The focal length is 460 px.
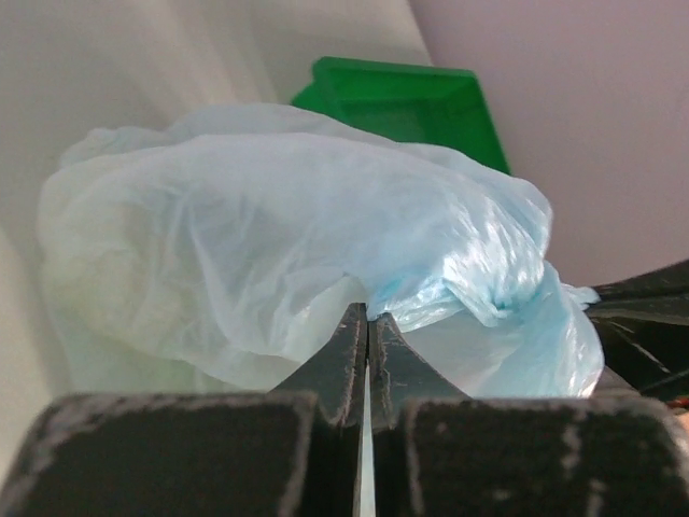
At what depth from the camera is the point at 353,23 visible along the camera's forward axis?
589 mm

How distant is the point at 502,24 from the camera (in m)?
0.71

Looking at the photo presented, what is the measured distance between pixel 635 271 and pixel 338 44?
573mm

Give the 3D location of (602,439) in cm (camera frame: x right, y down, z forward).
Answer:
(1.8, 1.3, 3.1)

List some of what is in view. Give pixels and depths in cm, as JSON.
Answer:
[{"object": "tray", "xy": [398, 102], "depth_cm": 61.9}]

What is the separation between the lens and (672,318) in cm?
21.3

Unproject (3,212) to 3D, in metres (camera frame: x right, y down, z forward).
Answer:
(-0.190, -0.026, 0.269)

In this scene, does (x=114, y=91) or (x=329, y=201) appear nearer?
(x=329, y=201)

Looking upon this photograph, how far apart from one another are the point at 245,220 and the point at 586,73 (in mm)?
685

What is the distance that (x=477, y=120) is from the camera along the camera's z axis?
69.1cm

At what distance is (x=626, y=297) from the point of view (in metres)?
0.23

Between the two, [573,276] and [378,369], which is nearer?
[378,369]

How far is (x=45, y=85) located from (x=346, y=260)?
0.26 m

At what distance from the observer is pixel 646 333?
0.754 feet

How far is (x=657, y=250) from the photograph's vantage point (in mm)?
685

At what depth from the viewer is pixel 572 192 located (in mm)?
732

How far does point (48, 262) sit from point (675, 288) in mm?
334
